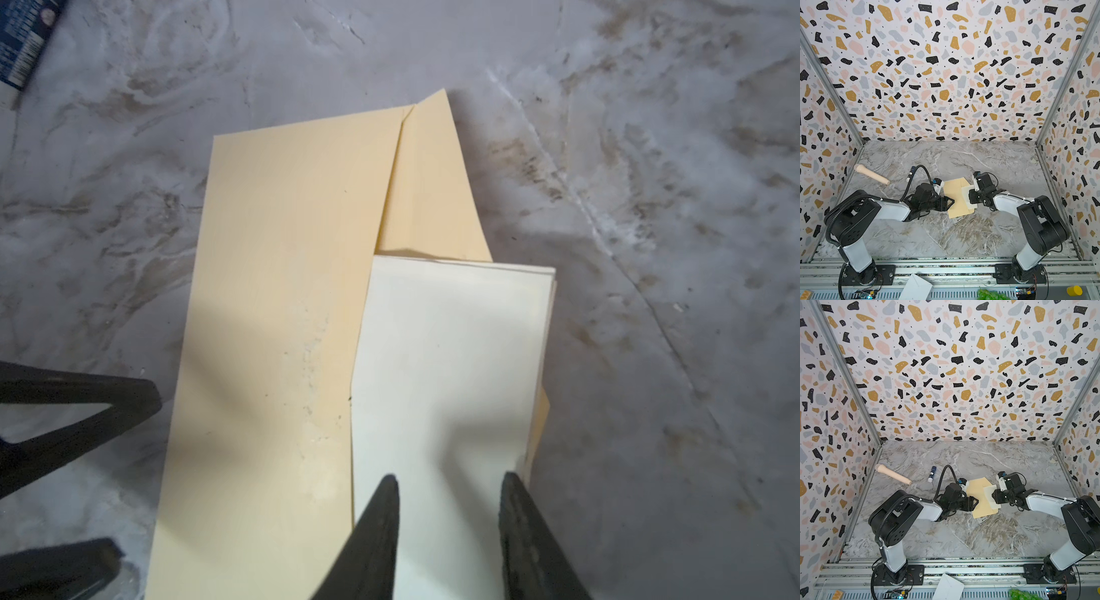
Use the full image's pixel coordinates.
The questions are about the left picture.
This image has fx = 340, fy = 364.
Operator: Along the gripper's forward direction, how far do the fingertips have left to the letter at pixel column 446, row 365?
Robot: 3.0 centimetres
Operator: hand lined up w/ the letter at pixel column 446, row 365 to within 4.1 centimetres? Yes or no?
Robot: Yes
